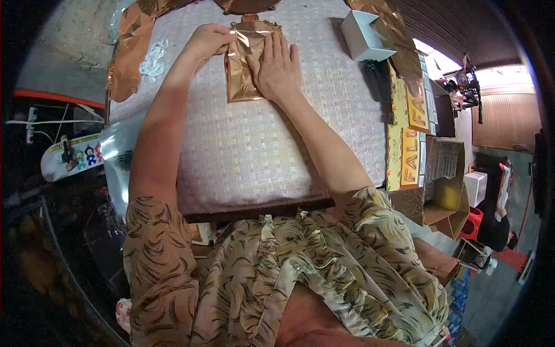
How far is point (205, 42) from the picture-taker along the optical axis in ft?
0.739

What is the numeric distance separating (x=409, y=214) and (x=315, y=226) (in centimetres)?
79.1

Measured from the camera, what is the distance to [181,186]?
350mm

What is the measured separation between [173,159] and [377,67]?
497 mm

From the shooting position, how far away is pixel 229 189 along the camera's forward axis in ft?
1.181

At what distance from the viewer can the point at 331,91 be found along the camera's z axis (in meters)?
0.352

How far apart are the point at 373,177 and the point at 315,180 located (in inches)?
5.92

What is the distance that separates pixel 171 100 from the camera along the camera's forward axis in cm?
22.3

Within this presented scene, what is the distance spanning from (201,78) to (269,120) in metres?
0.183

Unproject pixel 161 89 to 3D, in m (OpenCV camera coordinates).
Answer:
(-0.174, -0.129, 0.214)

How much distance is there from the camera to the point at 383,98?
1.163 feet

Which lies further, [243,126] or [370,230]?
[243,126]

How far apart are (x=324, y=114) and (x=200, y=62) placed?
27.1 centimetres

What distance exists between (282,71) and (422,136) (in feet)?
1.384

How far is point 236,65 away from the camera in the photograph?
0.326 metres

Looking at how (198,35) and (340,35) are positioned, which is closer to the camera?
(198,35)

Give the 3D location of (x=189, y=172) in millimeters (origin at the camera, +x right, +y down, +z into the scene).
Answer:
(-179, -2, 350)

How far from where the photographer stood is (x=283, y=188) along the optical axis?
36.9 cm

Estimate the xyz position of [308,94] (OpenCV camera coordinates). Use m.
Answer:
(0.074, -0.169, 0.354)

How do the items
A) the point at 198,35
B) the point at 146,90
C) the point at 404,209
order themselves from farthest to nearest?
1. the point at 404,209
2. the point at 146,90
3. the point at 198,35

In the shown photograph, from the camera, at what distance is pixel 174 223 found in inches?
8.18

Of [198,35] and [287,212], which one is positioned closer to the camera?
[198,35]

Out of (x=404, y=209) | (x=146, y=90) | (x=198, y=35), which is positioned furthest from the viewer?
(x=404, y=209)
